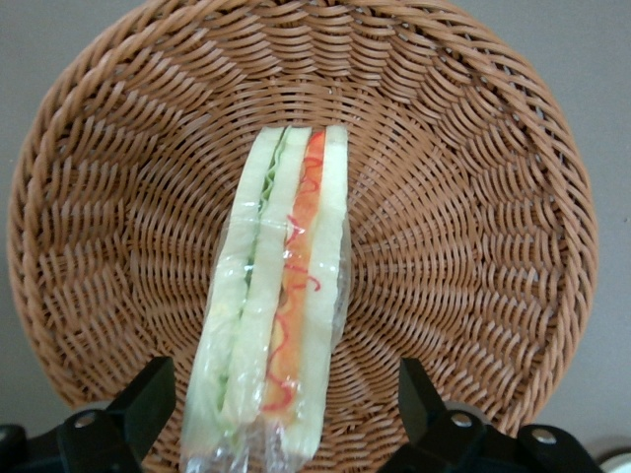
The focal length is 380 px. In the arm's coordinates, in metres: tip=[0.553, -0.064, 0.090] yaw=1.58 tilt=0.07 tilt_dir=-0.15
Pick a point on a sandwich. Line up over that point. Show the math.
Sandwich: pixel (275, 304)
Spot straight below the gripper: (289, 364)
Gap right in the picture ≈ -0.004 m
Gap up in the picture ≈ 0.032 m
Picture right, in the arm's axes = (cos(yaw), sin(yaw)) = (cos(1.58), sin(1.58)) = (-0.009, 1.000)
Picture up, in the arm's axes = (-sin(yaw), cos(yaw)) = (-1.000, -0.009)
Move = gap right × picture right + gap up × picture up = -0.004 × (-0.009, 1.000) + 0.032 × (-1.000, -0.009) = (-0.032, -0.004) m
Goal = tip + move = (0.553, -0.064) + (-0.032, -0.004) = (0.521, -0.068) m
Distance to move = √((-0.032)² + (-0.004)²) = 0.032 m
Lined up before the move (within 0.02 m)? 0.032 ≥ 0.02, so no
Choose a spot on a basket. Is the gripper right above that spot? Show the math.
Basket: pixel (473, 196)
Spot straight below the gripper: (289, 364)
Gap right in the picture ≈ 0.103 m
Gap up in the picture ≈ 0.062 m
Picture right, in the arm's axes = (cos(yaw), sin(yaw)) = (cos(1.58), sin(1.58)) = (-0.009, 1.000)
Picture up, in the arm's axes = (-sin(yaw), cos(yaw)) = (-1.000, -0.009)
Move = gap right × picture right + gap up × picture up = 0.103 × (-0.009, 1.000) + 0.062 × (-1.000, -0.009) = (-0.063, 0.102) m
Goal = tip + move = (0.553, -0.064) + (-0.063, 0.102) = (0.490, 0.038) m
Distance to move = √((-0.063)² + 0.102²) = 0.120 m
Lined up (within 0.02 m)? 0.120 ≥ 0.02, so no
